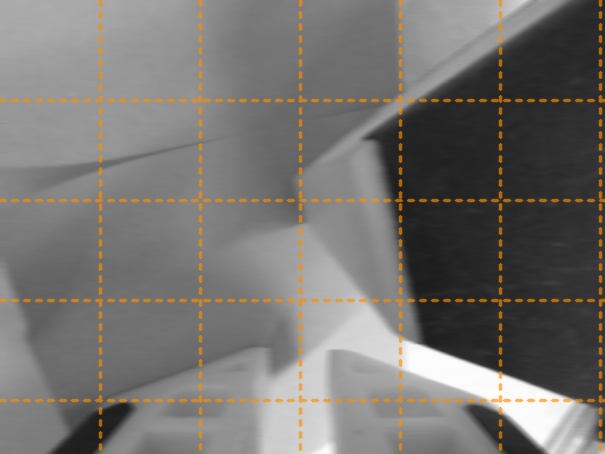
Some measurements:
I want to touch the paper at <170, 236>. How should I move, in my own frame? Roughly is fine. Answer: 3 cm left / 4 cm up / 0 cm back
